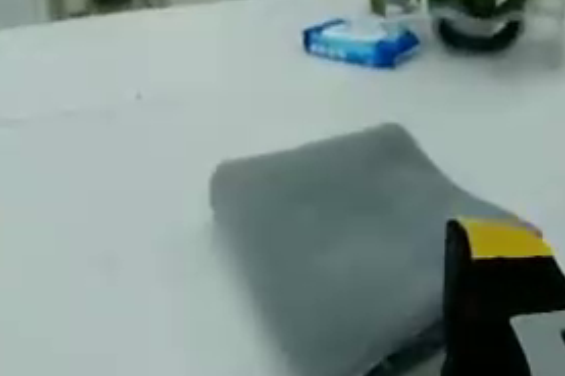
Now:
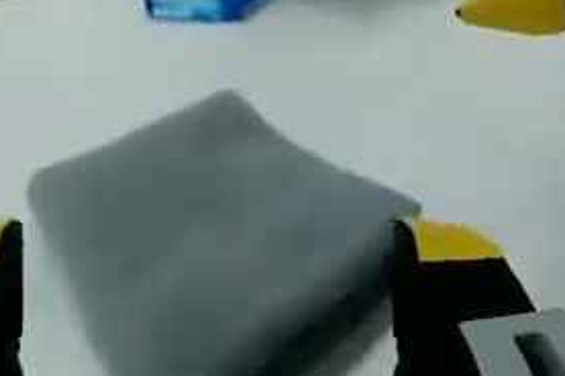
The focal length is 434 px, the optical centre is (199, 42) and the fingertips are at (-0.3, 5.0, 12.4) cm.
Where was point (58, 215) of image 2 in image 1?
[236, 203]
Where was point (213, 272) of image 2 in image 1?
[375, 265]
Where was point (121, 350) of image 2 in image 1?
[285, 320]
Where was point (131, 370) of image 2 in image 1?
[294, 337]
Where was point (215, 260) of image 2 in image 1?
[377, 256]
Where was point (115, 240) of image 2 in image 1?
[289, 230]
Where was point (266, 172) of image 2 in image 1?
[423, 195]
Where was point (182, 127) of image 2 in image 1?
[354, 147]
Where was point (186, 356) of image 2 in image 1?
[345, 330]
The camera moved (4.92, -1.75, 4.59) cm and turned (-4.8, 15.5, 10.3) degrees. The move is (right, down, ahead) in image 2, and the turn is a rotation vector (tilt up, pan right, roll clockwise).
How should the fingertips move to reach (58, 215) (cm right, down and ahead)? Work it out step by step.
In image 1: (236, 203)
Lens distortion: too large to triangulate
Depth by eye ≈ 22.0 cm
Right of the camera ≈ -7.9 cm
Down from the camera ≈ 9.7 cm
From the fingertips = (right, down, depth) - fingertips = (-7.9, 9.7, 22.0) - (-0.3, 5.0, 12.4) = (-7.6, 4.7, 9.6) cm
Would the fingertips close on that exact spot? no
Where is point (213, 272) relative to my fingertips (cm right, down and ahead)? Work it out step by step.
In image 1: (375, 265)
Lens distortion: too large to triangulate
Depth by eye ≈ 18.1 cm
Right of the camera ≈ 0.6 cm
Down from the camera ≈ 10.7 cm
From the fingertips = (right, down, depth) - fingertips = (0.6, 10.7, 18.1) - (-0.3, 5.0, 12.4) = (0.9, 5.7, 5.7) cm
Would the fingertips close on that exact spot? no
